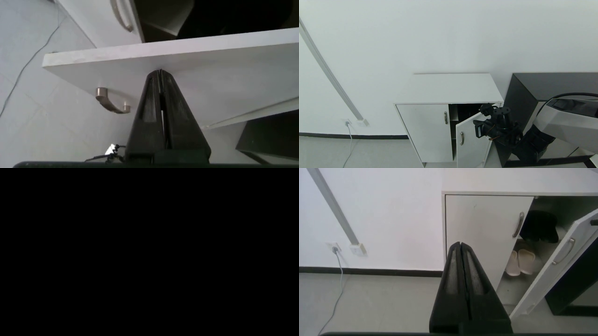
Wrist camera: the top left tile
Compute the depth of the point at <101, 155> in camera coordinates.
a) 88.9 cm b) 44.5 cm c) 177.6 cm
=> a)
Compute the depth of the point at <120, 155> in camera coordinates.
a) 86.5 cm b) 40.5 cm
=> a)
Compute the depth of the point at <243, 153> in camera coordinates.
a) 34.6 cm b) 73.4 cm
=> b)
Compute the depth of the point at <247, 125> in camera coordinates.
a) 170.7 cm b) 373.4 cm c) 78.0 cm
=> c)
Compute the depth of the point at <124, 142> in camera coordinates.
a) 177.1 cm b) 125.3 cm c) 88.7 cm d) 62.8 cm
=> c)
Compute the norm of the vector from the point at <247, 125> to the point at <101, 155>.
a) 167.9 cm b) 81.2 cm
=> b)
